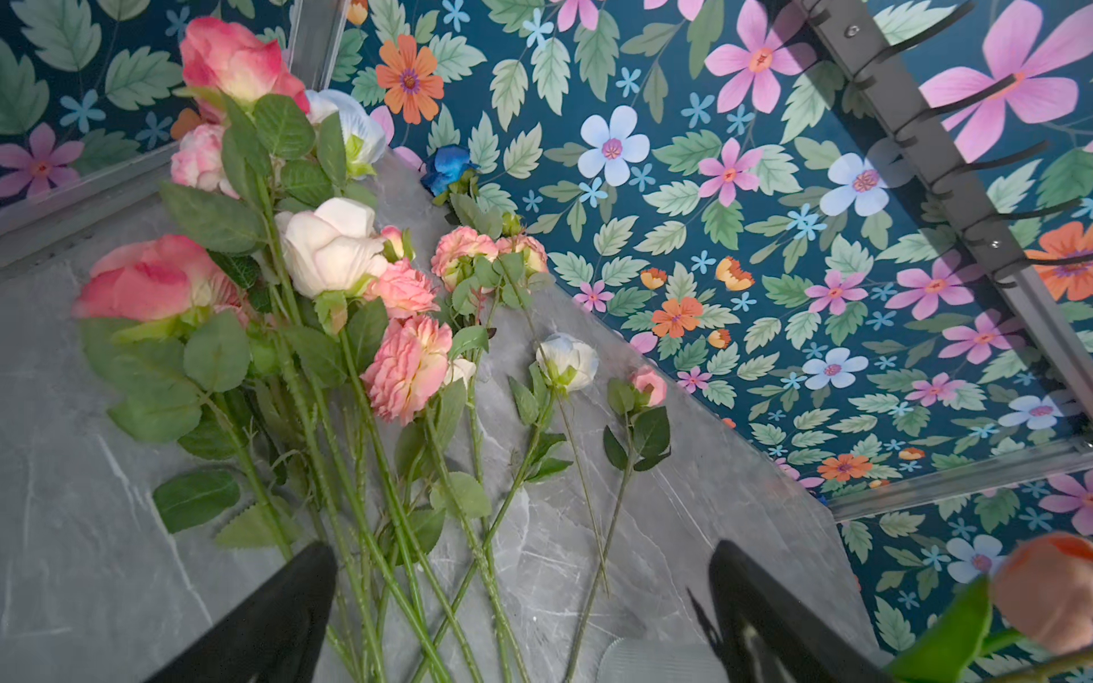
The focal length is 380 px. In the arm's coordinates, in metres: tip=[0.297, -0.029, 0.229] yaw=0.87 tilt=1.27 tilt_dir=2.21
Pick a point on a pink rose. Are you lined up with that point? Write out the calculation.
Pink rose: at (404, 375)
Where the gripper would land, going straight down: (313, 645)
Error right in the image ≈ -0.008 m, after correcting for the viewing angle (in raw pixels, the point is right of the landing spot)
Error up in the image ≈ 0.135 m
Image right, in the arm's axes = (cos(yaw), sin(yaw)) = (cos(0.87), sin(0.87)) = (0.645, 0.764)
Image up, in the arm's axes = (-sin(yaw), cos(yaw)) = (-0.764, 0.645)
Move = error right × image right + error up × image up = -0.008 × (0.645, 0.764) + 0.135 × (-0.764, 0.645) = (-0.108, 0.081) m
Target = tip + move = (0.297, -0.029) + (-0.108, 0.081) = (0.189, 0.052) m
Length of the move = √((-0.108)² + 0.081²) = 0.135 m
Lined up (within 0.02 m)? 0.135 ≥ 0.02, so no
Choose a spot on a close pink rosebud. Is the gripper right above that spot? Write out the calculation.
Close pink rosebud: at (195, 162)
Where the gripper would land, going straight down: (313, 645)
Error right in the image ≈ -0.168 m
Error up in the image ≈ 0.217 m
Image right, in the arm's axes = (cos(yaw), sin(yaw)) = (cos(0.87), sin(0.87)) = (0.645, 0.764)
Image up, in the arm's axes = (-sin(yaw), cos(yaw)) = (-0.764, 0.645)
Move = error right × image right + error up × image up = -0.168 × (0.645, 0.764) + 0.217 × (-0.764, 0.645) = (-0.274, 0.012) m
Target = tip + move = (0.297, -0.029) + (-0.274, 0.012) = (0.023, -0.017) m
Length of the move = √((-0.274)² + 0.012²) = 0.274 m
Lined up (within 0.02 m)? 0.274 ≥ 0.02, so no
